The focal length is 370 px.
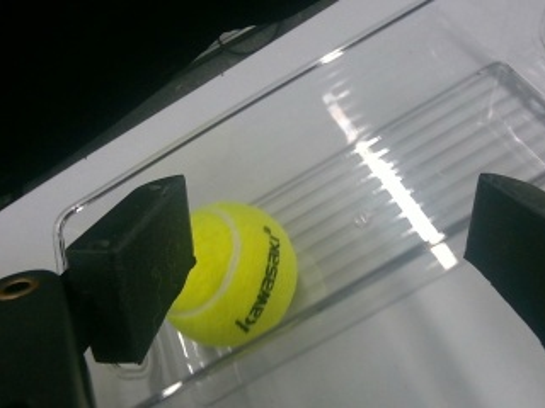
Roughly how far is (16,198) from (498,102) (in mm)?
1472

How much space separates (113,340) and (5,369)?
0.022m

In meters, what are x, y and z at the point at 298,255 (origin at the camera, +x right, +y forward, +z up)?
(0.016, 0.211, -0.030)

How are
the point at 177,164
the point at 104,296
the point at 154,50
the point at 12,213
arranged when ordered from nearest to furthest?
the point at 104,296 → the point at 177,164 → the point at 12,213 → the point at 154,50

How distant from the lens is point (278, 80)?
10.71 inches

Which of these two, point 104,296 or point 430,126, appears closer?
point 104,296

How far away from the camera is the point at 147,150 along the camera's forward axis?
28.9 centimetres

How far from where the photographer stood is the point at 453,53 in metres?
0.230

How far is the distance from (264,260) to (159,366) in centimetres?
11.0

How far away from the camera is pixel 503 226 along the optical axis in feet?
0.274

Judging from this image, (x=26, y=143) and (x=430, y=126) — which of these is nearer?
(x=430, y=126)

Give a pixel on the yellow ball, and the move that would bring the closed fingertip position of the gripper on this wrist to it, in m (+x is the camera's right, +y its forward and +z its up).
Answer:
(237, 277), offset (-0.032, 0.040, -0.021)

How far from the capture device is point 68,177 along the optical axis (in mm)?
302

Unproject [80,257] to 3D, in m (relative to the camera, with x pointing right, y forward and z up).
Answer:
(-0.034, 0.069, -0.010)

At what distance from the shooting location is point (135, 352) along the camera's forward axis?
7.5cm

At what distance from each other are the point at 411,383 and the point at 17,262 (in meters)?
0.279

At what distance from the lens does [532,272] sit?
7.4cm

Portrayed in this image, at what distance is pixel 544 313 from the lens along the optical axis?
0.234ft

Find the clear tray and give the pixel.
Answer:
(474,111)
